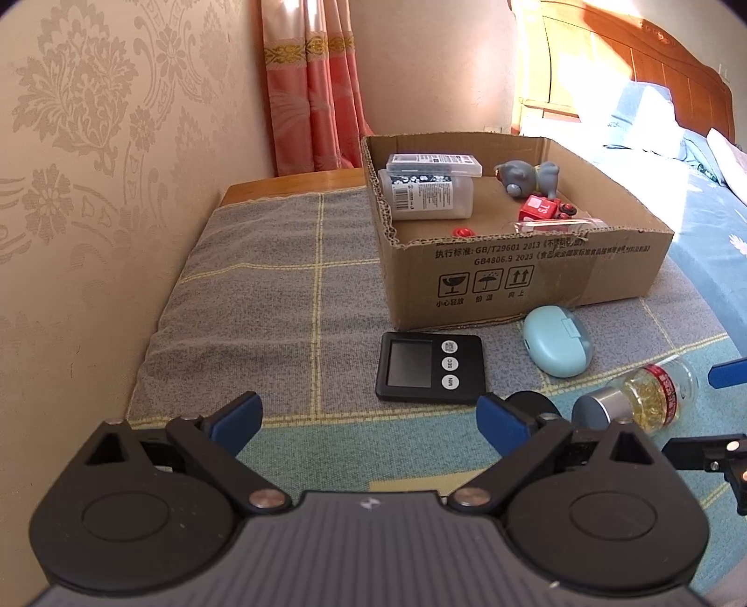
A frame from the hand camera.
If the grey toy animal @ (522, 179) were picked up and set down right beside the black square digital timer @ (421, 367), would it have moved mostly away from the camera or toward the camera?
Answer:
toward the camera
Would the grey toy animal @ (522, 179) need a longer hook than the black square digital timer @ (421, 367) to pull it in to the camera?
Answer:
yes
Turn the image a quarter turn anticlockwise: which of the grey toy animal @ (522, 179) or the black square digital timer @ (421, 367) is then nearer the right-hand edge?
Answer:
the black square digital timer
